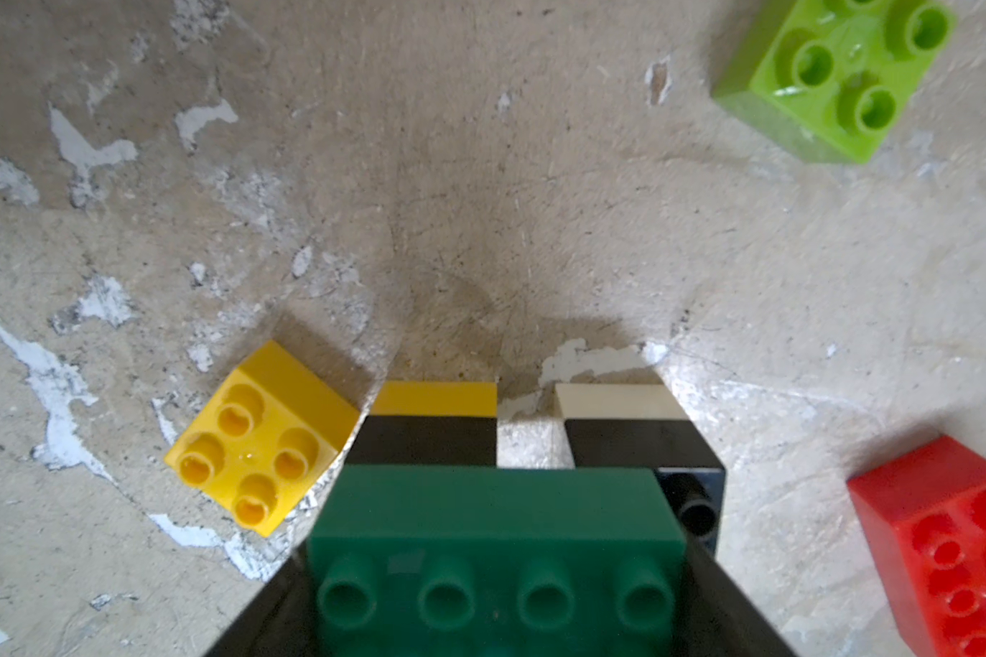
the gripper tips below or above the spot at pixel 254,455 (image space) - Below.
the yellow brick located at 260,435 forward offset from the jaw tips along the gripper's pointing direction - 0.028 m.
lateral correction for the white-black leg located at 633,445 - Right.
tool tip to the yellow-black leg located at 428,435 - 0.029 m.
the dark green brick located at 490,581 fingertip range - 0.020 m.
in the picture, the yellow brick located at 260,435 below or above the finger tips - Above.
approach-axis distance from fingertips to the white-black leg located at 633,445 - 0.019 m.
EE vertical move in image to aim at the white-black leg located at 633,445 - Up.
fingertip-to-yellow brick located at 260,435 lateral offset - Left 0.060 m.
